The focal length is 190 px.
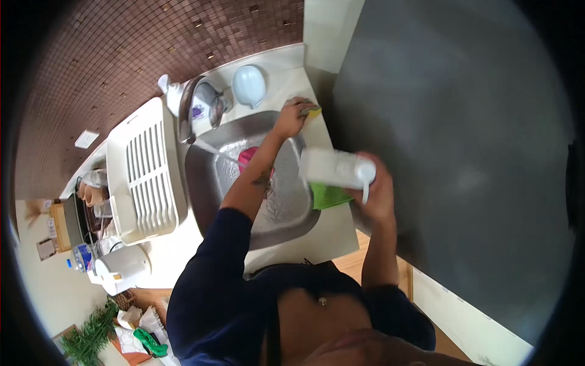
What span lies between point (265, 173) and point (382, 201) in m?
0.238

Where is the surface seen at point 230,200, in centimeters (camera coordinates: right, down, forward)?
(-12.8, 2.6, 36.0)

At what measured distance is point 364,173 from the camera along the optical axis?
22.5cm

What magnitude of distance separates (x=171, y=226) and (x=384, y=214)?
1.748 ft

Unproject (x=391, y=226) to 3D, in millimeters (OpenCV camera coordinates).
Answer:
(172, 68, 297)

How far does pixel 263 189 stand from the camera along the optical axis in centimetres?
39.6

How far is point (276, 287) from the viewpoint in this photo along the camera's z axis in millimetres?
244

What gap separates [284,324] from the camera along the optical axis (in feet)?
0.571

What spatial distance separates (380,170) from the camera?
0.281m

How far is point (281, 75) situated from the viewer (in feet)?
1.614

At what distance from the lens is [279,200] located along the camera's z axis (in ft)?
2.302

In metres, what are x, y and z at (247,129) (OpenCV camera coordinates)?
(-0.182, -0.226, 0.686)

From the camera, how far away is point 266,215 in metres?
0.712

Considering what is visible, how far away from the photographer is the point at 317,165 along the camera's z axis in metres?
0.295
